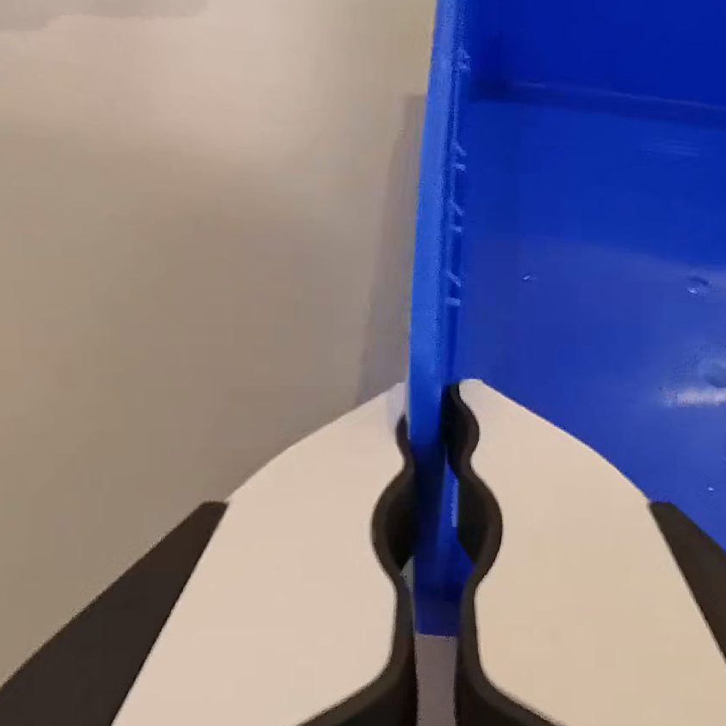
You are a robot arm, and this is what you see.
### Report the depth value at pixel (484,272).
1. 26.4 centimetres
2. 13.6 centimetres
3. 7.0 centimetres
1. 26.4 centimetres

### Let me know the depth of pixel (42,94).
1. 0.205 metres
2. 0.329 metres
2. 0.329 metres

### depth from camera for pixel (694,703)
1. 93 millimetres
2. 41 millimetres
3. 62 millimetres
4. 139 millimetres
3. 62 millimetres

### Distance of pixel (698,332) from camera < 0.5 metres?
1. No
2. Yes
2. Yes

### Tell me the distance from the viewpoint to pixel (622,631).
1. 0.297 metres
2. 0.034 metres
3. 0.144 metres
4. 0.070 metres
4. 0.070 metres

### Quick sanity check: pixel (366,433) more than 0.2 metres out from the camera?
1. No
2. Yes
1. No

